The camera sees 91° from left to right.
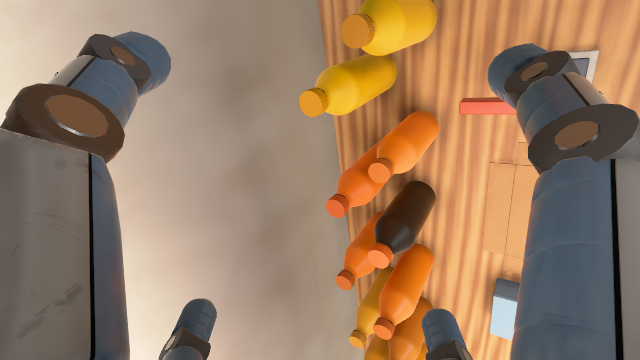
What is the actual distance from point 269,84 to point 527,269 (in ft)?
3.180

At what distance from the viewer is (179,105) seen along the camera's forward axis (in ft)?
2.373

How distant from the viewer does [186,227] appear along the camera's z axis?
775mm

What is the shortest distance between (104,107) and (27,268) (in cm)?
4.8

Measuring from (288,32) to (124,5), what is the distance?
0.504m

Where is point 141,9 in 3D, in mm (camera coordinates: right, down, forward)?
(-355, -339, 632)

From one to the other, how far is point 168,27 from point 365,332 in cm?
81.9

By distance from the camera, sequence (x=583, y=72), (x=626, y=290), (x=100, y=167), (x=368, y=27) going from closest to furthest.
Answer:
(x=626, y=290), (x=100, y=167), (x=368, y=27), (x=583, y=72)

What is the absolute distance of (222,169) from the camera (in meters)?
0.848

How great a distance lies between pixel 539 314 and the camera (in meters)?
0.054

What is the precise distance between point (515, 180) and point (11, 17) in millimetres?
899

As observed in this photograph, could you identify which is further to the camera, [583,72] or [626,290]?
[583,72]

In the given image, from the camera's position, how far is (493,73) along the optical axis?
0.416 feet

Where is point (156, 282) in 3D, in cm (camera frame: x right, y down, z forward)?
(-37.3, 23.4, 72.5)

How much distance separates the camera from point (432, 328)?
0.191m

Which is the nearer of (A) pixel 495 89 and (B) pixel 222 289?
(A) pixel 495 89

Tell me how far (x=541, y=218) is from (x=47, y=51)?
70.2 cm

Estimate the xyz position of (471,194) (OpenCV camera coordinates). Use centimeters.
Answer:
(33.0, 3.2, 69.1)

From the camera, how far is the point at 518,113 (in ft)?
0.338

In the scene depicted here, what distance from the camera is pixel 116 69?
98mm

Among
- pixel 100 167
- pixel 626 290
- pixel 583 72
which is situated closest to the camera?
pixel 626 290

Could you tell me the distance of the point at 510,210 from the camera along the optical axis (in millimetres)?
658

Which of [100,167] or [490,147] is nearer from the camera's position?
[100,167]
